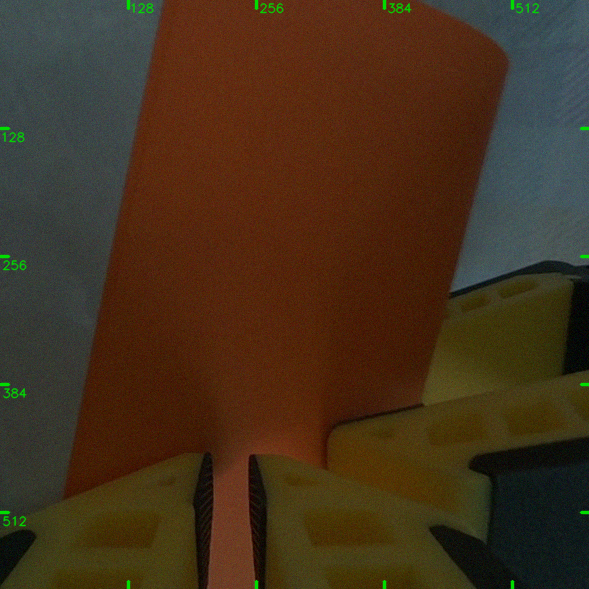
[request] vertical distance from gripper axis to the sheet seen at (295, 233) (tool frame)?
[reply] 4.3 cm up
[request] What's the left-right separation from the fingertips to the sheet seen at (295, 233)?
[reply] 1.2 cm to the right
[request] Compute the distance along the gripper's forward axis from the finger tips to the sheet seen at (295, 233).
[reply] 1.9 cm
